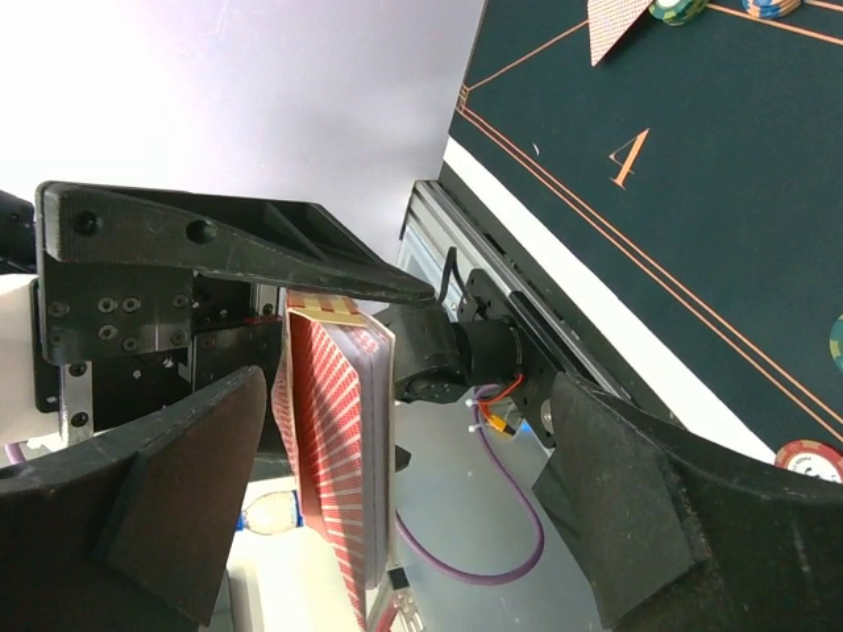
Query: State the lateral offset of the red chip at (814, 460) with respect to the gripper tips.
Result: Right 8.4 inches.
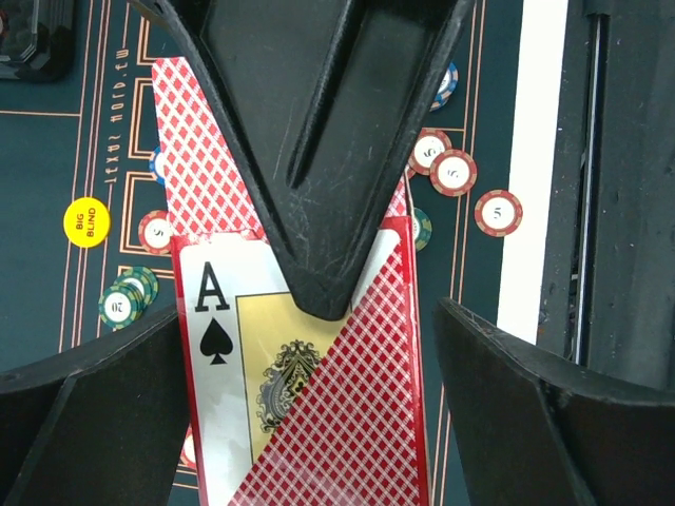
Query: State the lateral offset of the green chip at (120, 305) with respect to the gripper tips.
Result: Left 7.7 inches.
